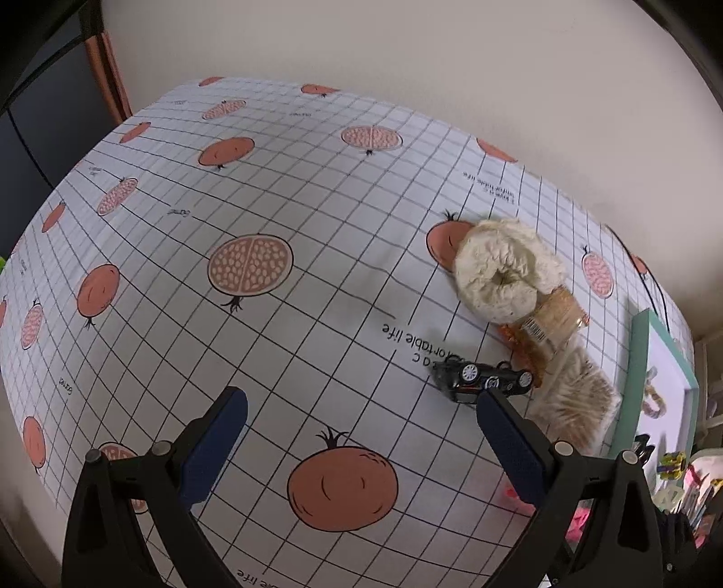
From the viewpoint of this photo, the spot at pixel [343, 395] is 0.175 m away.
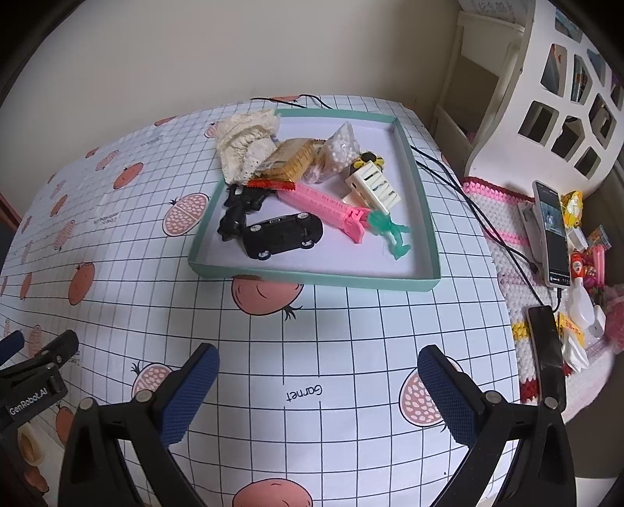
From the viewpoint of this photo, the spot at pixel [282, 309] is 0.211 m away.
